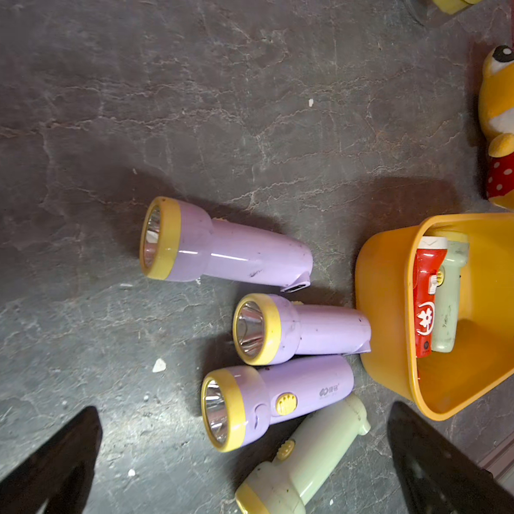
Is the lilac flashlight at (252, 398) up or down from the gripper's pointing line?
Go down.
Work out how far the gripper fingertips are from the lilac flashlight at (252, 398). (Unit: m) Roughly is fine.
It measures 0.09 m.
